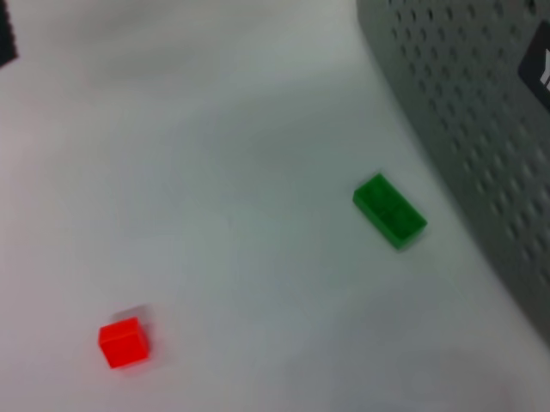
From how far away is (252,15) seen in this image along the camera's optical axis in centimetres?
28.8

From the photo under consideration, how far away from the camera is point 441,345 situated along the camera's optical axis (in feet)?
0.701

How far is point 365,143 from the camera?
0.253 m

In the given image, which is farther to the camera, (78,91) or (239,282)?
(78,91)

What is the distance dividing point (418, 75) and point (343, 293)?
96 millimetres

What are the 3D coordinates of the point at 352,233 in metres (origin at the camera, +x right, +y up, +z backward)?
(0.033, -0.011, -0.235)

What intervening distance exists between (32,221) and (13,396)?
0.076 m

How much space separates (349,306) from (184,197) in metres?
0.091

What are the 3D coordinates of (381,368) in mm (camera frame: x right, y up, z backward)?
(41, -64, -211)

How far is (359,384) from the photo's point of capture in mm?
208

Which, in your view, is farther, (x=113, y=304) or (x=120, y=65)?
(x=120, y=65)

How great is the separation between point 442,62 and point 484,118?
0.028 m

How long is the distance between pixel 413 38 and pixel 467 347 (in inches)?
4.94

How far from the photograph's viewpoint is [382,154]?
0.822 ft

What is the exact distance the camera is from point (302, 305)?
22.2 centimetres

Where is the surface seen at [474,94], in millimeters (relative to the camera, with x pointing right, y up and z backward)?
(66, 39, -177)

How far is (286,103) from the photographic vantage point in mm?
265

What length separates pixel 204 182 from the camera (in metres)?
0.248

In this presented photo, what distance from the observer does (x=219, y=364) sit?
21.3 centimetres
